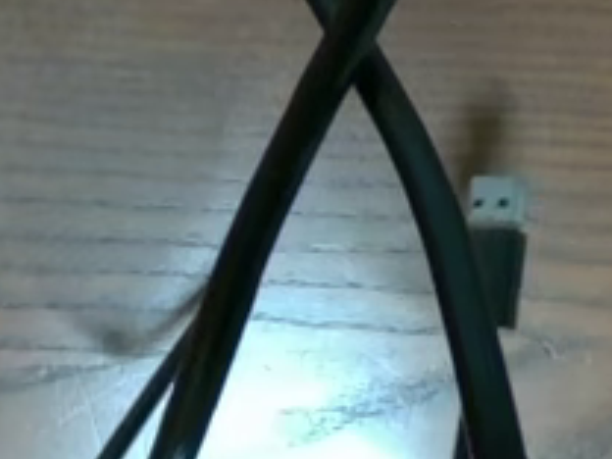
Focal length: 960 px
Can you tell how far point x=442, y=16 is from the camera, in m?
0.221 m
does point x=104, y=122 sit further than 0.5 m away from the lens
Answer yes or no.
No
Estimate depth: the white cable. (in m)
White cable not visible
What depth would a depth sensor at the camera report for the small plug, in m?
0.231 m
